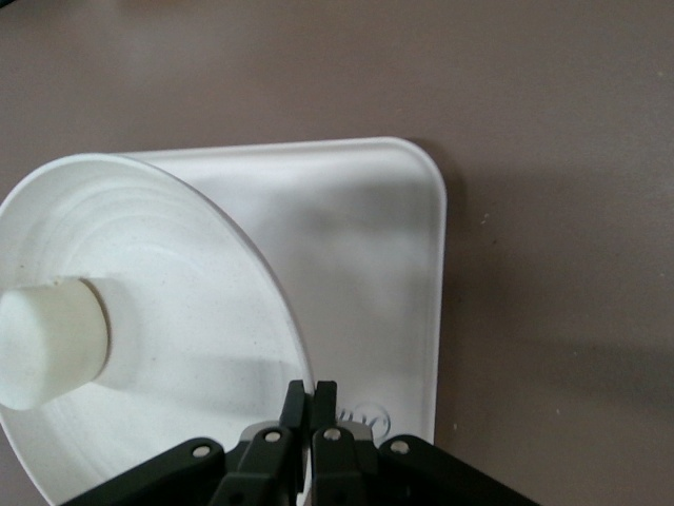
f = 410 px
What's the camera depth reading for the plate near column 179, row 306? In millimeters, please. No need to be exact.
~185 mm

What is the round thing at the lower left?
A white bowl or plate

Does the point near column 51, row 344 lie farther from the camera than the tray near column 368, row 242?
no

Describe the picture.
A black gripper reaches in from the bottom over a round white dish with a pale, rounded object in it, which sits on a white rectangular tray on a brown surface.

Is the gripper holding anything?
The gripper's closed fingers are at the rim of a round white dish, but it's unclear whether they are gripping it.

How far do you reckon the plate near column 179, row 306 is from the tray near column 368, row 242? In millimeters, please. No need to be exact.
~107 mm

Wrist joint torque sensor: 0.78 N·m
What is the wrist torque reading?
0.78 N·m

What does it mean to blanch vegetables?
Boil briefly, then cool in ice water

